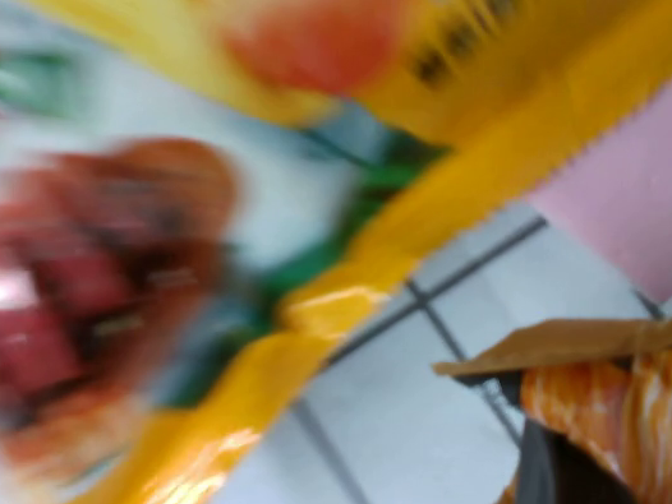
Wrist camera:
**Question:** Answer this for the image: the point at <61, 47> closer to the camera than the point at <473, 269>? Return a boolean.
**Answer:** true

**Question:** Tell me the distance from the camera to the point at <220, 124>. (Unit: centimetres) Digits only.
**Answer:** 11.4

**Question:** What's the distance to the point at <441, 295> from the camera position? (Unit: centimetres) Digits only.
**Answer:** 17.9

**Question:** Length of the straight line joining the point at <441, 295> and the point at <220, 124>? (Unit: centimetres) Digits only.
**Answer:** 8.2

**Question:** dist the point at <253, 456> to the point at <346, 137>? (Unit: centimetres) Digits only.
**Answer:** 10.8

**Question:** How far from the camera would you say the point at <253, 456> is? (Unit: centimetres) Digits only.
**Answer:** 19.6

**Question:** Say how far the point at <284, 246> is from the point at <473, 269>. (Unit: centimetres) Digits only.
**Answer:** 6.7

